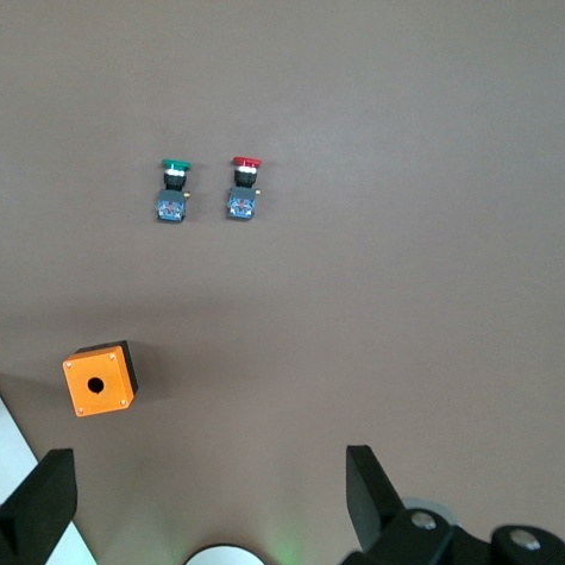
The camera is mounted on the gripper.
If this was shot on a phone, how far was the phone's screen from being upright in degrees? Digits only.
80
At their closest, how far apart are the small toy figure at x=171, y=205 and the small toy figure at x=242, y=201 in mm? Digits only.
51
